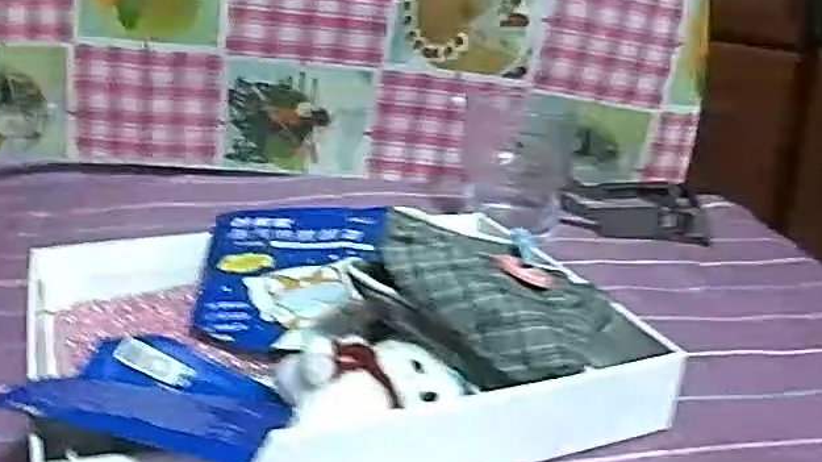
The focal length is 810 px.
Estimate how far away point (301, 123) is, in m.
0.643
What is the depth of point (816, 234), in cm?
70.2
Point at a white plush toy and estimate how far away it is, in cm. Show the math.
Position in the image: (339, 379)
Endpoints: (279, 388), (440, 359)
Size in pixels = sqrt((440 - 279)**2 + (388 - 359)**2) = 164 px
Real size ~ 6.5 cm
Distance from the camera = focal length * real size / size in pixels = 810 * 6.5 / 164 = 32.1 cm
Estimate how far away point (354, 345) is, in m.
0.316
